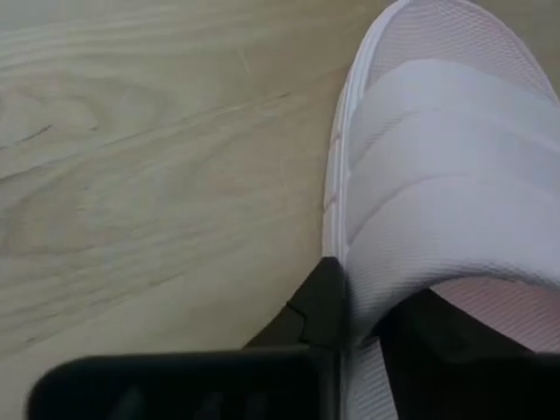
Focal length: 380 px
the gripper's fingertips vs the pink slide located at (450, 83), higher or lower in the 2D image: lower
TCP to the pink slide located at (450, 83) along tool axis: 0.062 metres
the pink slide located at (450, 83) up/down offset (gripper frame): up 0.053 metres
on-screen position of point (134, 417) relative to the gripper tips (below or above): below
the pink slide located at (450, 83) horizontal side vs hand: right
